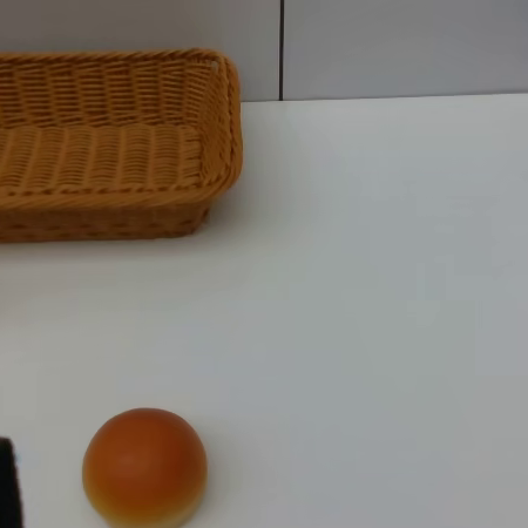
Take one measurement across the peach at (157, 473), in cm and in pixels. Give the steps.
True size ~ 6.6 cm
Edge pixels: (82, 473), (207, 473)
Apparent size = 207 - 82 = 125 px
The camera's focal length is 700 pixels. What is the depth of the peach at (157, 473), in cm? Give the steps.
Depth = focal length * true size / apparent size = 700 * 6.6 / 125 = 37.0 cm
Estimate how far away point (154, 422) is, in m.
0.384
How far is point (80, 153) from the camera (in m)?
0.603
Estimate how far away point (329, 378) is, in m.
0.454
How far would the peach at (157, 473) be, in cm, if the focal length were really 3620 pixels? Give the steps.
Depth = focal length * true size / apparent size = 3620 * 6.6 / 125 = 191.1 cm
